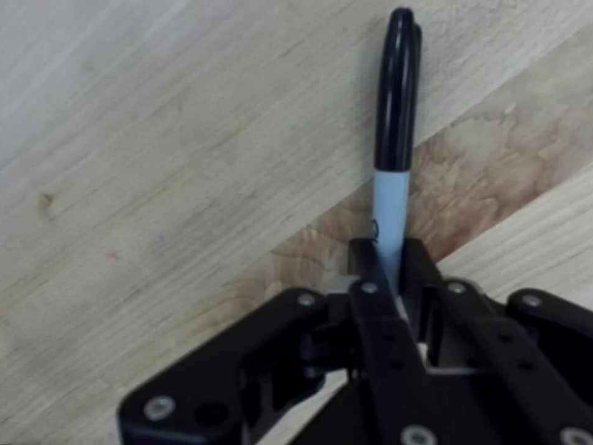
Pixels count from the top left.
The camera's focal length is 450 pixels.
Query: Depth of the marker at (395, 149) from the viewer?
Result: I'd say 14.9 cm.
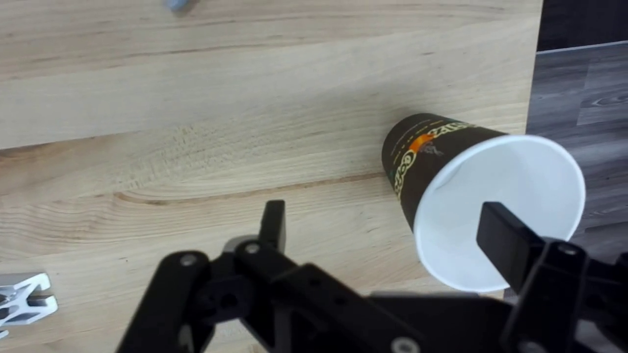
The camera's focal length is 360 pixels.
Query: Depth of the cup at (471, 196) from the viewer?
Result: I'd say 26.2 cm.
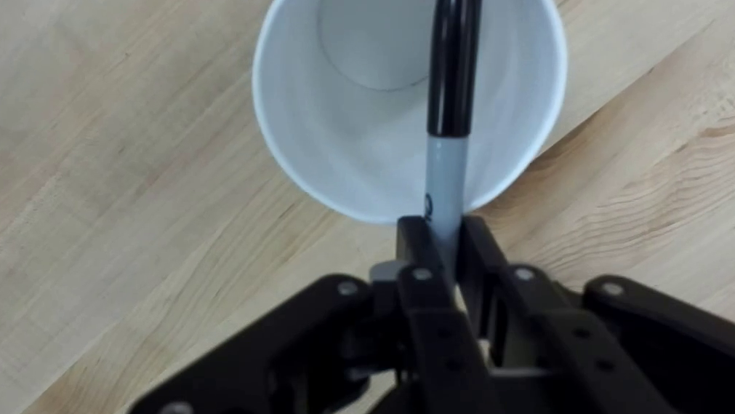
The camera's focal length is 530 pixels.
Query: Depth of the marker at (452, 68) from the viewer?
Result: I'd say 14.7 cm.
